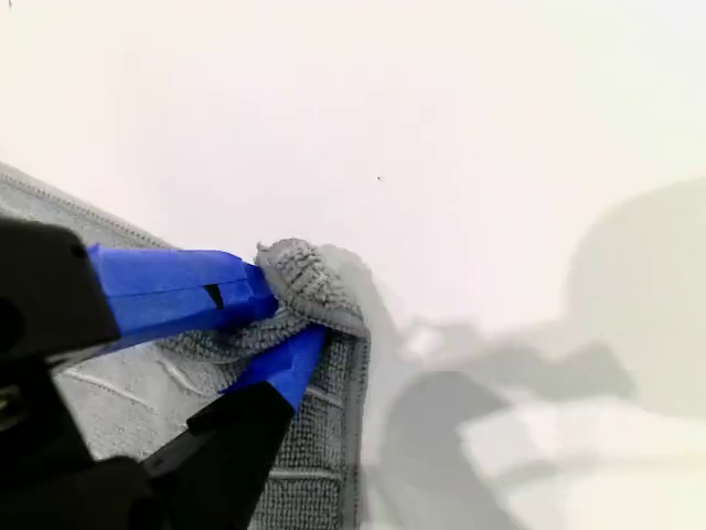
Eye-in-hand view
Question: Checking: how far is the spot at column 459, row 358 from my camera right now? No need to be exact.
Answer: about 13 centimeters

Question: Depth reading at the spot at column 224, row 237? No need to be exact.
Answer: about 14 centimeters

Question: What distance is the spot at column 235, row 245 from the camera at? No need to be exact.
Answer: about 14 centimeters

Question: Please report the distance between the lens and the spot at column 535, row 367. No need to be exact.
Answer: about 12 centimeters

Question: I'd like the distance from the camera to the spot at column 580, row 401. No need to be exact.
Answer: about 12 centimeters

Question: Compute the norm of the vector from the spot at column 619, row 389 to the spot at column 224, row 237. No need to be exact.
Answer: about 10 centimeters

